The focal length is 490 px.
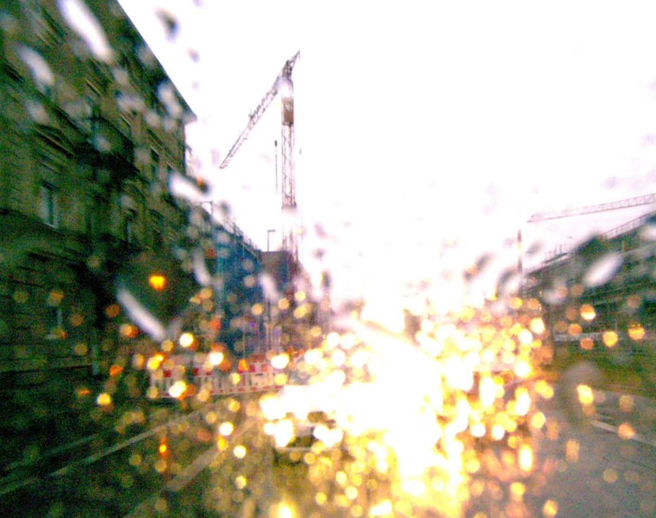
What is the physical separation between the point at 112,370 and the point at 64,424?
367 inches

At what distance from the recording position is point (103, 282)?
61.2 ft

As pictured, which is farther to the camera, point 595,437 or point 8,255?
point 8,255

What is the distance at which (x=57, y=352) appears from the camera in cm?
1558

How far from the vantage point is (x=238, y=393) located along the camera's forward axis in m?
14.8

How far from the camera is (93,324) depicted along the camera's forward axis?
63.3 feet

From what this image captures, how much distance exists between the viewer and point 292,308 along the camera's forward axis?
39950 millimetres

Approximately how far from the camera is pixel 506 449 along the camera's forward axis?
884cm

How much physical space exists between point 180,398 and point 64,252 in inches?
258

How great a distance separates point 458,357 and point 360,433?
13.7 feet

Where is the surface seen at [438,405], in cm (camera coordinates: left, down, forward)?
(-229, 300, 960)

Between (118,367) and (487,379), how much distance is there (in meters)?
15.5

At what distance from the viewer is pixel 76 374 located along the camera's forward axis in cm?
1632

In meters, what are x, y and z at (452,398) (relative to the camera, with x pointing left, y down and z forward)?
(-2.46, 2.75, 9.23)

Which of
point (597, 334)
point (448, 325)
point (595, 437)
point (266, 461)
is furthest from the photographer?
point (597, 334)

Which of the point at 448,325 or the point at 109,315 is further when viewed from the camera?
the point at 448,325

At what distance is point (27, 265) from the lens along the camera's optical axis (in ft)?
48.3

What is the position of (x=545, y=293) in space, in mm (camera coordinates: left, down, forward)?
(-11756, 1906, 26069)

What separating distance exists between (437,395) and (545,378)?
7.62 m

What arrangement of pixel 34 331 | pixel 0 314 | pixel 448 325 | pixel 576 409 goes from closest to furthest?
pixel 576 409 → pixel 0 314 → pixel 34 331 → pixel 448 325

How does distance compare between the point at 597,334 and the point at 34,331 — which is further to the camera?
the point at 597,334

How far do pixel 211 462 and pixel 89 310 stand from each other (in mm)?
14501

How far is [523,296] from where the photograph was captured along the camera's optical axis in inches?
1219
